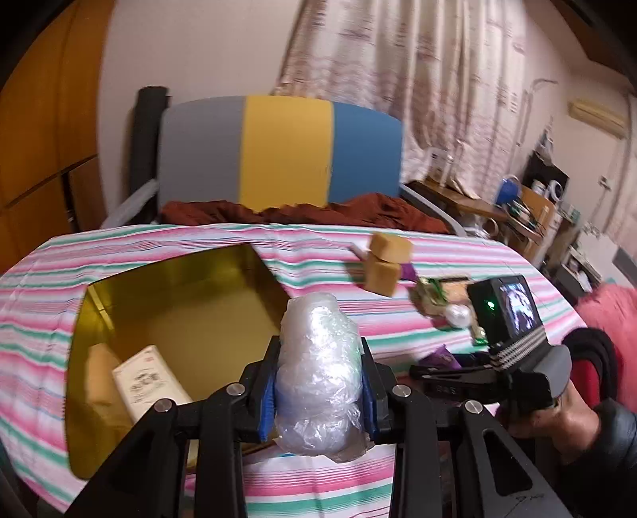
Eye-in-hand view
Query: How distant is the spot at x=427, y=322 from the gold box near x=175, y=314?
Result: Approximately 370 millimeters.
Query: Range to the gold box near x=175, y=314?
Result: Approximately 293 millimeters.
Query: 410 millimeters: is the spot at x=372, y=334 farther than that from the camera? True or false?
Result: False.
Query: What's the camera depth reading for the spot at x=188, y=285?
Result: Approximately 341 millimeters.
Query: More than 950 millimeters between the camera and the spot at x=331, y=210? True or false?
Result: False.
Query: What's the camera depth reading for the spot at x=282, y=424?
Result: Approximately 80 millimeters.
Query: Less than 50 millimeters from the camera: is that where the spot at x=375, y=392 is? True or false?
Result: False.
